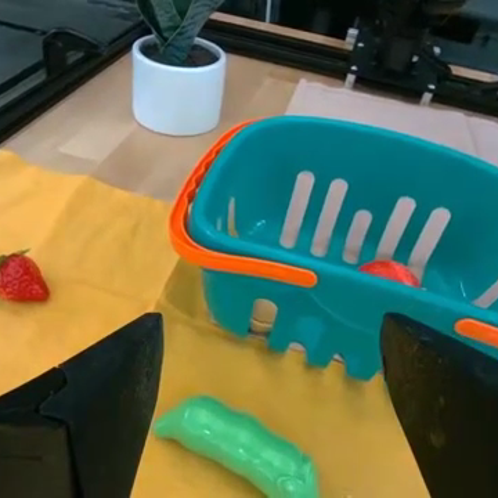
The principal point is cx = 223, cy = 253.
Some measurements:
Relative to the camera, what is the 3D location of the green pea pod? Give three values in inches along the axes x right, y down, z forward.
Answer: [-0.2, 3.5, 8.7]
